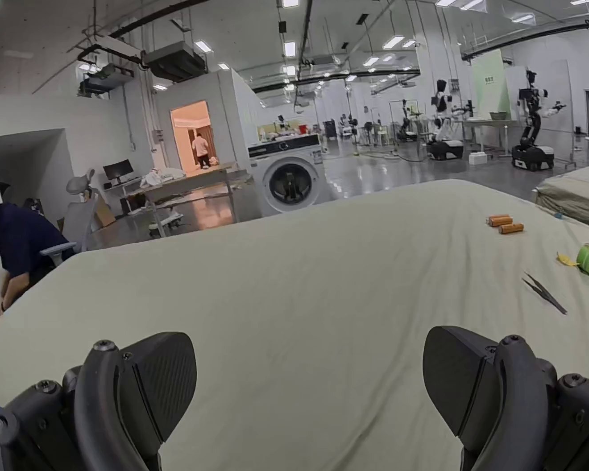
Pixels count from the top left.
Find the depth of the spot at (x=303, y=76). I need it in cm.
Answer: ~702.7 centimetres
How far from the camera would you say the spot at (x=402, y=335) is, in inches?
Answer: ~13.2 inches
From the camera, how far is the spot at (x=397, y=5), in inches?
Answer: ~193.2 inches
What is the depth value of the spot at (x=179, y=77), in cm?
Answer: ~544.7 centimetres
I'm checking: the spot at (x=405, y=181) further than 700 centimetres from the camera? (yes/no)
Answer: No
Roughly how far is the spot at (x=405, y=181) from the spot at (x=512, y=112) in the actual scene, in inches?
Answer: ~113.1 inches
